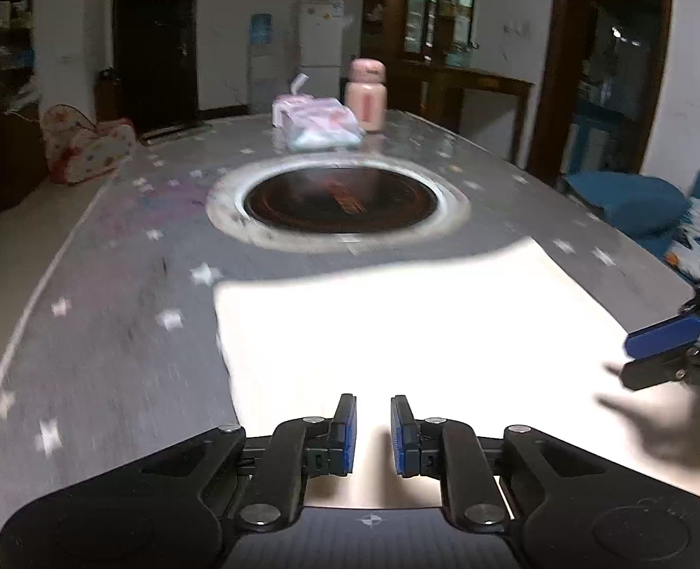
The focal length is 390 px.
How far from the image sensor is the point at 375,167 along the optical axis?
21.73 inches

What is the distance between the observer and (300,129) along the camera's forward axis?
581mm

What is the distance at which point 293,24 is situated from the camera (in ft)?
12.24

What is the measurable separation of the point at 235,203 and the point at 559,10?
7.985ft

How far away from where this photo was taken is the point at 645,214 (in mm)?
1051

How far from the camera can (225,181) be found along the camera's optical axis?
49.2 centimetres

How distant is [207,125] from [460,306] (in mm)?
805

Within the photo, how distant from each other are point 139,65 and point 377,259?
466.2 centimetres

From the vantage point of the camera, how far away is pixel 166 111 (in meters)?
3.79

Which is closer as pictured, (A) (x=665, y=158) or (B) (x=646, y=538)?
(B) (x=646, y=538)

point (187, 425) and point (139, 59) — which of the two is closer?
point (187, 425)

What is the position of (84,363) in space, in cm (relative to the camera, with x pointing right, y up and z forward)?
(-18.5, -5.1, 21.6)

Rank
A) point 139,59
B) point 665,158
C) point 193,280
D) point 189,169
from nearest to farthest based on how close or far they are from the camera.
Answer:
point 193,280, point 189,169, point 665,158, point 139,59

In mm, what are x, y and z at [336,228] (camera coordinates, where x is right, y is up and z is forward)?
(-14, 55, 381)

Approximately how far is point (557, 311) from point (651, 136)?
6.255ft

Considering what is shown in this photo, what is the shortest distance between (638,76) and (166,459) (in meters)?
4.09

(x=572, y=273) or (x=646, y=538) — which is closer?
(x=646, y=538)

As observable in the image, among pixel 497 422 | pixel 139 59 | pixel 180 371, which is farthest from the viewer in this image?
pixel 139 59

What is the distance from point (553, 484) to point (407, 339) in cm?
17.8

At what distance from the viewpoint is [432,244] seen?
0.36m

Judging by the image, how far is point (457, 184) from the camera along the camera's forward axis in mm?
500

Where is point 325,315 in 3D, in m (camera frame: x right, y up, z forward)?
(-0.016, -0.021, 0.253)

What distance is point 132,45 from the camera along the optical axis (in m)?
3.24
